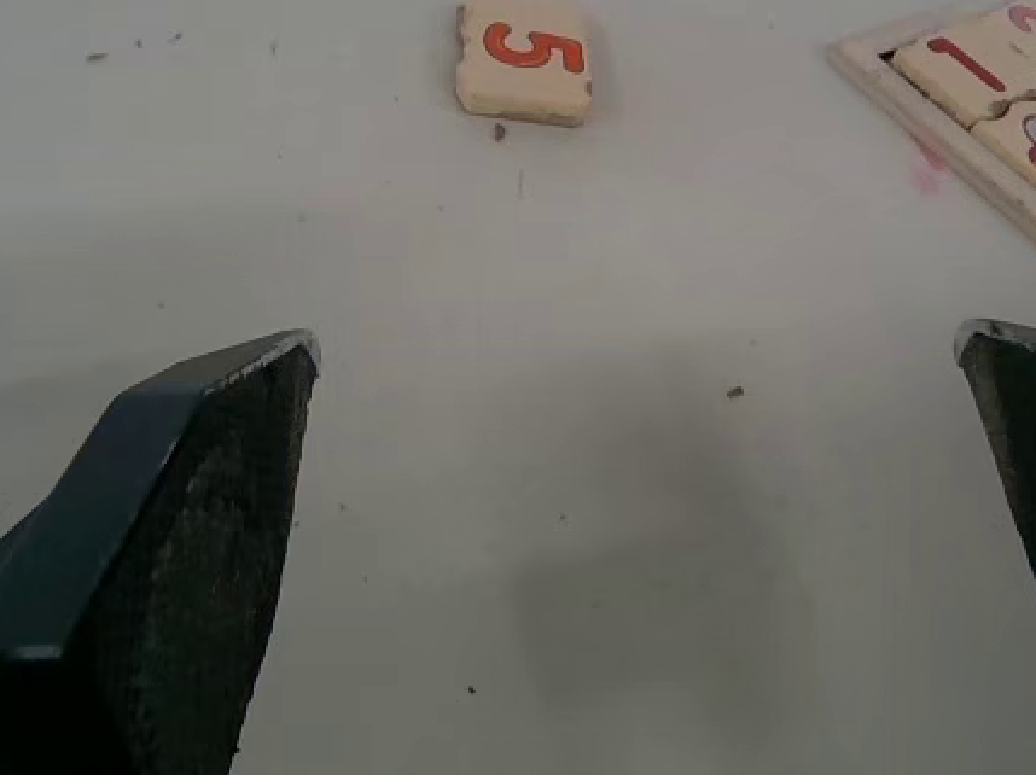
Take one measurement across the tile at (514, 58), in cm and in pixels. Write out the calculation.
Real span ≈ 2.6 cm
Edge pixels: (463, 56), (588, 61)
Span in the image = sqrt((588 - 463)^2 + (61 - 56)^2) = 125 px
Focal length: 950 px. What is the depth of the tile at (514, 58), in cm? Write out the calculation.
Distance = focal length * real span / span in the image = 950 * 2.6 / 125 = 19.8 cm
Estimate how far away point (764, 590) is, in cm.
13.4
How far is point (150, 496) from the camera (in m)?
0.065
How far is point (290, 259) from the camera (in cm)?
15.2
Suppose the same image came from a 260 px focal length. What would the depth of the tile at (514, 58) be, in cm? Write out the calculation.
Distance = focal length * real span / span in the image = 260 * 2.6 / 125 = 5.4 cm
